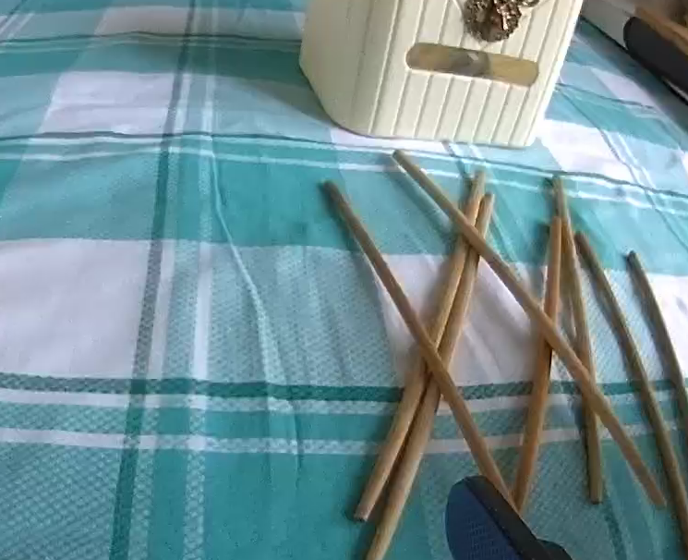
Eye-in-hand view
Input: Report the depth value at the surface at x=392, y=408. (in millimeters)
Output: Looks like 209 millimeters.
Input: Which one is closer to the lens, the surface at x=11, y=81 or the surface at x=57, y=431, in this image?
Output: The surface at x=57, y=431 is nearer the lens.
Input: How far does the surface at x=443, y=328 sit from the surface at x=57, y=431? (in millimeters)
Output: It comes to 157 millimeters.
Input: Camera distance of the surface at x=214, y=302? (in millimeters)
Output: That's 227 millimeters.
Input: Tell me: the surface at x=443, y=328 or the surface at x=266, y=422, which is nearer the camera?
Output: I'd say the surface at x=266, y=422.
